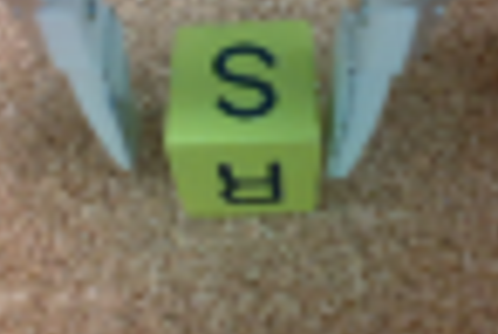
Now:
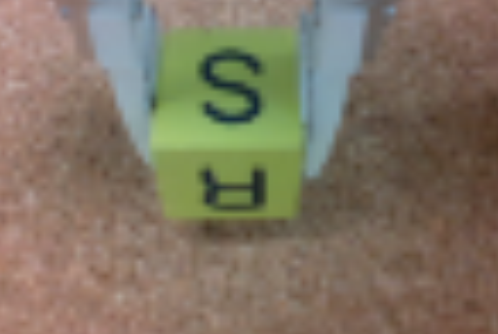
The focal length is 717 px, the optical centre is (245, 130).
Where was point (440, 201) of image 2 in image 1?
[428, 137]
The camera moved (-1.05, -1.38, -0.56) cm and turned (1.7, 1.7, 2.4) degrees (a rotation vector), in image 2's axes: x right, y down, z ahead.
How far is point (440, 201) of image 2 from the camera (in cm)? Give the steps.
Same point in image 1: (428, 137)
Lens distortion: small
Without the rotation = (428, 137) rotated by (-1.7, -1.7, -2.4) degrees = (406, 151)
Parallax in y = 151 - 201 = -50 px
Pixels from centre = 151 - 130 = 21 px
Depth = (focal length * move down - pixels from centre * move ahead) / parallax = (717 * (-1.38) - 21 * (-0.56)) / (-50) = (-989.46 - (-11.76)) / (-50) = -977.7 / (-50) = 19.6 cm
